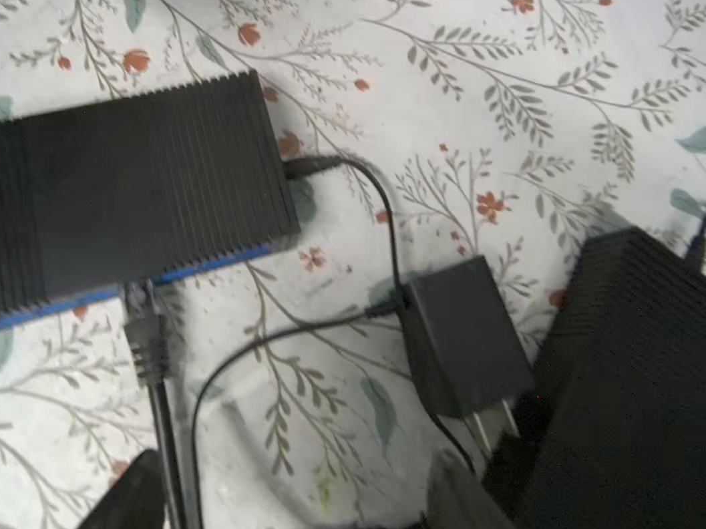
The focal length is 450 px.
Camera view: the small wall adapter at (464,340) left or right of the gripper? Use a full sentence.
Relative to the end effector, the small wall adapter at (464,340) falls on the right.
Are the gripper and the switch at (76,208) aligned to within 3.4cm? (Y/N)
N
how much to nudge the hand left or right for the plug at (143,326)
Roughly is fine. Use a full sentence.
The horizontal offset in the image from the tool tip to the plug at (143,326) is 5cm left.
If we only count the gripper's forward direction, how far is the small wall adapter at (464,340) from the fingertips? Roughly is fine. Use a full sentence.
In the pointing direction, the distance still to close between the jaws and the small wall adapter at (464,340) is 7cm.
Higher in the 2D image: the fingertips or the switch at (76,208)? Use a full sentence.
In the 2D image, the switch at (76,208) appears higher than the fingertips.
